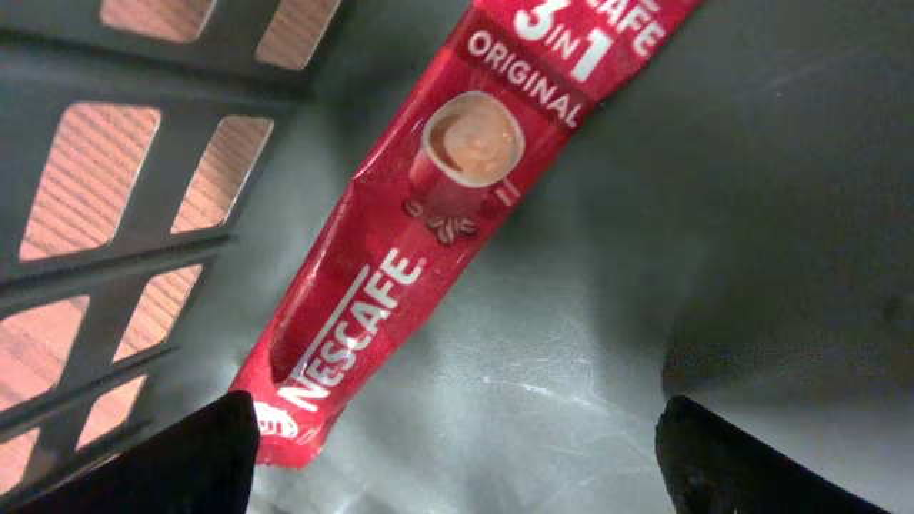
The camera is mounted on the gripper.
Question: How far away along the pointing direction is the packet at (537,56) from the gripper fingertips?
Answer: approximately 2.0 cm

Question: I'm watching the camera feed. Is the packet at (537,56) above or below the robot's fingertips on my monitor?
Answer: above

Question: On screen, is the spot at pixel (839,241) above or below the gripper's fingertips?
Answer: above

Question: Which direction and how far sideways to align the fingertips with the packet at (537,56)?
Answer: right by 1.5 cm

